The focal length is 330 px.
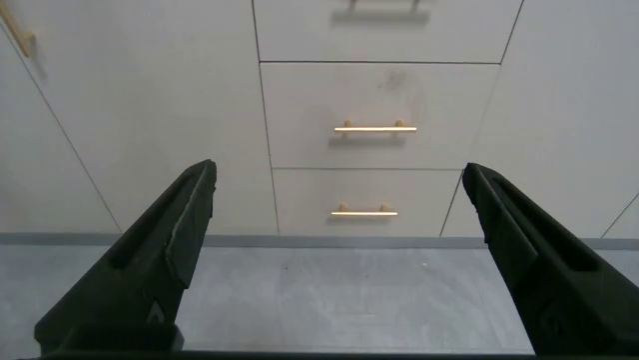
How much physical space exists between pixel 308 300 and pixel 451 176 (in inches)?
17.85

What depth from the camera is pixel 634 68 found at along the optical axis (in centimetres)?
59.4

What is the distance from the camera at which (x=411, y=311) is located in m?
0.76

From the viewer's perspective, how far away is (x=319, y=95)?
0.62 metres

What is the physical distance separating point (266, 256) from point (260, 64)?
515 mm

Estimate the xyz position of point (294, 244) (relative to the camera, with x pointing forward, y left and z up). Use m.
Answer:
(0.909, 0.064, -0.184)

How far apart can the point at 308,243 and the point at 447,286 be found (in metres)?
0.37

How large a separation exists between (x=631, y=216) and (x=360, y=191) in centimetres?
75.0

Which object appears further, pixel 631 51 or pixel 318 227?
pixel 318 227

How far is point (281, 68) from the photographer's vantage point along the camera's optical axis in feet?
1.92

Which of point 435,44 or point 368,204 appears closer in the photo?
point 435,44

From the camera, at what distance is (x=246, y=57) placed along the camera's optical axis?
1.877ft

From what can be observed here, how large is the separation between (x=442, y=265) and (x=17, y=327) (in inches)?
40.94

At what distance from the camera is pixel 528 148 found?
0.72 metres

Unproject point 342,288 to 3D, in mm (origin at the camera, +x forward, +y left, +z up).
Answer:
(808, -64, -273)

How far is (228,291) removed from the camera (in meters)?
0.81

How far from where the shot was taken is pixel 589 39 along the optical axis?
0.56 metres

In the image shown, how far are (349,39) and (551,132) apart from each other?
19.05 inches

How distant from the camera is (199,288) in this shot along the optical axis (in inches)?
32.59

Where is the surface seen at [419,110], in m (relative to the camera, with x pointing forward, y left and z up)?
(0.648, -0.204, 0.134)
